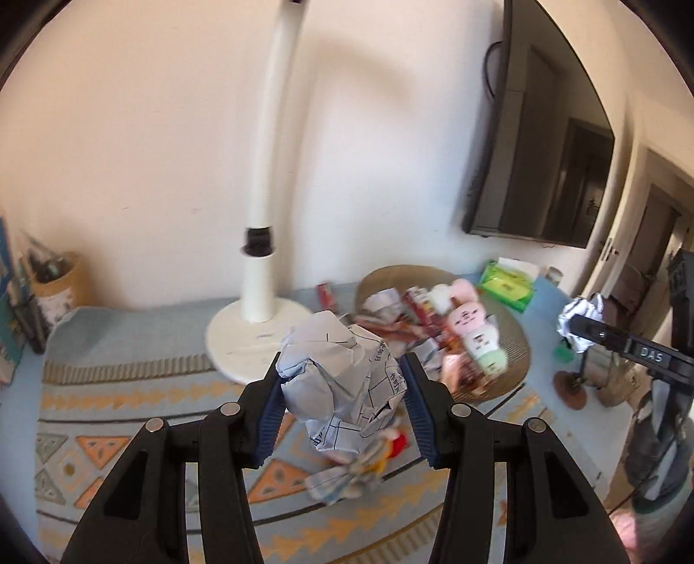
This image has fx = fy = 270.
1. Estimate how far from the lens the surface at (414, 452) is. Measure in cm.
24.2
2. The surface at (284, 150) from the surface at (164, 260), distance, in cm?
22.4
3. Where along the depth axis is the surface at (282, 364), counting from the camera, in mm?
100
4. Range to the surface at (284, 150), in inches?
12.1
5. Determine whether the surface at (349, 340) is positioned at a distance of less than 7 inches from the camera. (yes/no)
yes
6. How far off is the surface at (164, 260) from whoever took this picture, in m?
0.315
